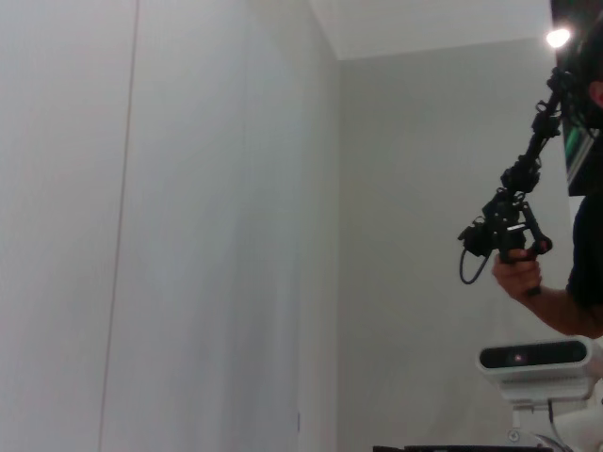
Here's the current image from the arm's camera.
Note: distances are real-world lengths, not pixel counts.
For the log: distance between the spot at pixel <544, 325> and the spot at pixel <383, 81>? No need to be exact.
0.9 m

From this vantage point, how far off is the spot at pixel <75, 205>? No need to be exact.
0.6 m

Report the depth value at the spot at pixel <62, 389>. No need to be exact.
0.6 m

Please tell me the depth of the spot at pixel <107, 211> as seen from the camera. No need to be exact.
0.7 m

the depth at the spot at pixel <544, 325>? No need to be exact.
1.6 m

